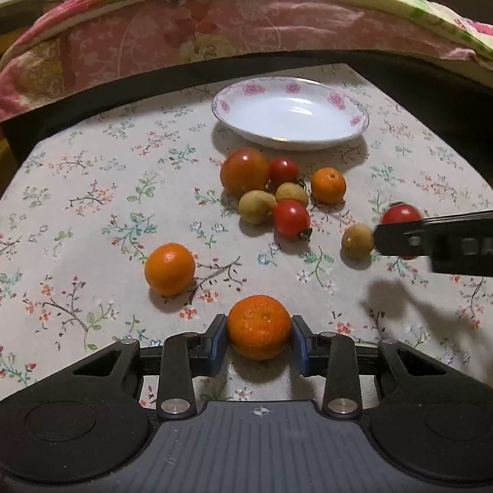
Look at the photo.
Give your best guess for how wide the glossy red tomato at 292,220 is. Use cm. 2.7
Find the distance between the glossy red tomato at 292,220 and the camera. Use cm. 20.5
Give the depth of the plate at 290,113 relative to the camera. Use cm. 33.4
